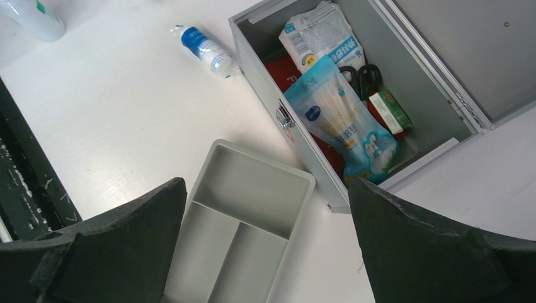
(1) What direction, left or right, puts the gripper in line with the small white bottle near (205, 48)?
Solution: left
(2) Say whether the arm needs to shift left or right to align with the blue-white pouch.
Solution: right
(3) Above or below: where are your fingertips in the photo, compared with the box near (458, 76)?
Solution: below
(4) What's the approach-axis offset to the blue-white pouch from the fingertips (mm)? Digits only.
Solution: 165
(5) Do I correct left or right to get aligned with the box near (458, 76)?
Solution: right
